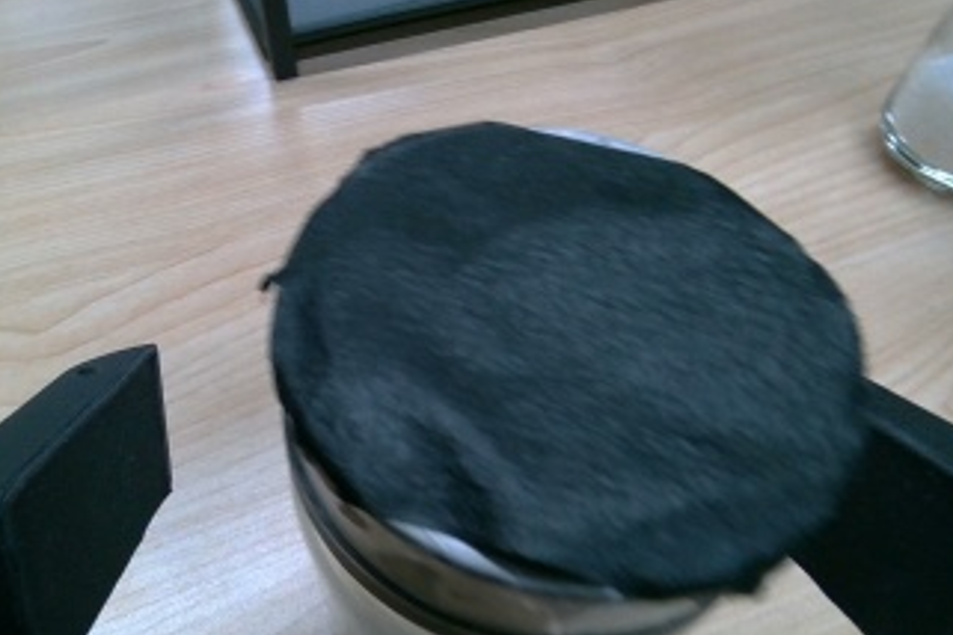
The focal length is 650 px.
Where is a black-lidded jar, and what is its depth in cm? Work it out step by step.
Location: (532, 470)
Endpoints: (287, 424), (862, 383)
Size in the image = √((862 - 287)² + (424 - 383)²) = 576 px
Real size ≈ 5.0 cm
Depth = focal length · real size / size in the image = 650 · 5.0 / 576 = 5.6 cm
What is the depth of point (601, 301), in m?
0.061
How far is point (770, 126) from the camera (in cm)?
24.6
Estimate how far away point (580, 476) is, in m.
0.051
